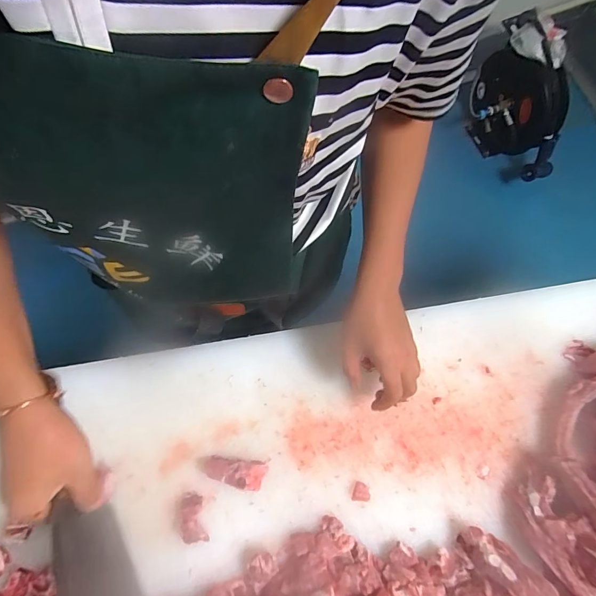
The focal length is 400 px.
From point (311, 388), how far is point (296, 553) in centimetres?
19.9

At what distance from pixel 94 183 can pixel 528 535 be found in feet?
1.917

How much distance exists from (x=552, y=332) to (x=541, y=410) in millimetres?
113

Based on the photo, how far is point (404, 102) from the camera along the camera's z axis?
35.0 cm

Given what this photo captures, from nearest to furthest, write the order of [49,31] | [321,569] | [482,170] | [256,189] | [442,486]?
1. [49,31]
2. [256,189]
3. [321,569]
4. [442,486]
5. [482,170]

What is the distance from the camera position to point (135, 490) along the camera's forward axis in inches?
20.55

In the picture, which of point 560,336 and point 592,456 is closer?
point 592,456

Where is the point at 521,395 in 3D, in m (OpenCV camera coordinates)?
(0.300, 0.131, 0.545)

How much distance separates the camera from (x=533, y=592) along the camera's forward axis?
43.4 cm

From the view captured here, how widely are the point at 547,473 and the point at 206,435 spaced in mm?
430

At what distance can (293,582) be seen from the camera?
477mm

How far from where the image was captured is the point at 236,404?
1.826 ft

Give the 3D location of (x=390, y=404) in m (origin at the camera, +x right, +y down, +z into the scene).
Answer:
(0.113, 0.130, 0.495)

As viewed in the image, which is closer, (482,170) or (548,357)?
(548,357)

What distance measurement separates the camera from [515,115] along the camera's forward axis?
122.8 cm

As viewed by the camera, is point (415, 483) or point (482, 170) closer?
point (415, 483)

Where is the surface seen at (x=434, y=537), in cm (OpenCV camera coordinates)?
(16.9, 29.7, 50.6)

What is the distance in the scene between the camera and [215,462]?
52.1 centimetres

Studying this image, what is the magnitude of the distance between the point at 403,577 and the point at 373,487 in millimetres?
98

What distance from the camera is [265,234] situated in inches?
10.76

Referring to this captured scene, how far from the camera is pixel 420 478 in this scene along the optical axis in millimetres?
530

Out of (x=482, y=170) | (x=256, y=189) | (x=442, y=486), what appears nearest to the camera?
(x=256, y=189)

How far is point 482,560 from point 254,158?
50.8 centimetres
